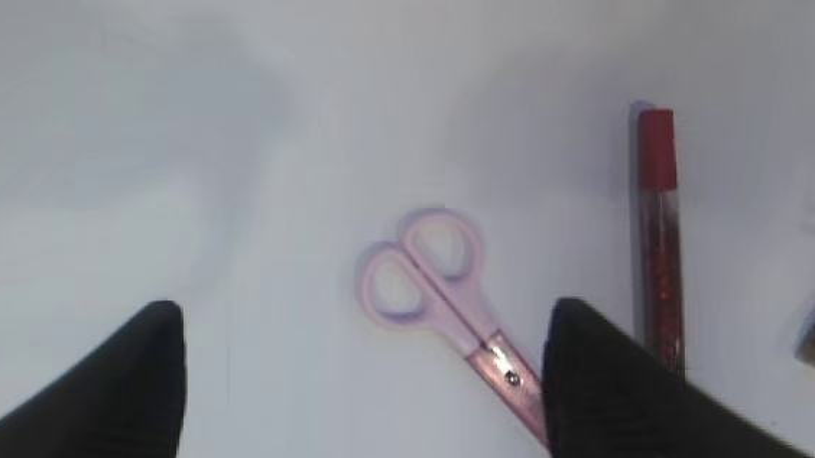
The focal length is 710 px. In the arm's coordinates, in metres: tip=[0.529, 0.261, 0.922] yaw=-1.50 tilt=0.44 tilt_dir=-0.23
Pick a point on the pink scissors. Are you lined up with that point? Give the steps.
Pink scissors: at (448, 301)
Going straight down, the gripper lands at: (306, 263)
Offset right in the image ≈ 0.056 m
Offset up in the image ≈ -0.015 m
Image right, in the arm's axes = (cos(yaw), sin(yaw)) = (cos(-1.50), sin(-1.50)) = (0.071, -0.997)
Image up, in the arm's axes = (-sin(yaw), cos(yaw)) = (0.997, 0.071)
Move = offset right · image right + offset up · image up = 0.056 · (0.071, -0.997) + (-0.015) · (0.997, 0.071) = (-0.011, -0.057) m
Target = tip + move = (0.529, 0.261) + (-0.011, -0.057) = (0.518, 0.204) m
Distance to move = √((-0.011)² + (-0.057)²) = 0.058 m
Lined up (within 0.02 m)? 0.058 ≥ 0.02, so no
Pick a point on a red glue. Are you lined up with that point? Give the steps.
Red glue: at (656, 243)
Going straight down, the gripper lands at: (306, 263)
Offset right in the image ≈ 0.137 m
Offset up in the image ≈ 0.008 m
Image right, in the arm's axes = (cos(yaw), sin(yaw)) = (cos(-1.50), sin(-1.50)) = (0.071, -0.997)
Image up, in the arm's axes = (-sin(yaw), cos(yaw)) = (0.997, 0.071)
Move = offset right · image right + offset up · image up = 0.137 · (0.071, -0.997) + 0.008 · (0.997, 0.071) = (0.018, -0.136) m
Target = tip + move = (0.529, 0.261) + (0.018, -0.136) = (0.547, 0.125) m
Distance to move = √(0.018² + (-0.136)²) = 0.137 m
Lined up (within 0.02 m)? 0.137 ≥ 0.02, so no
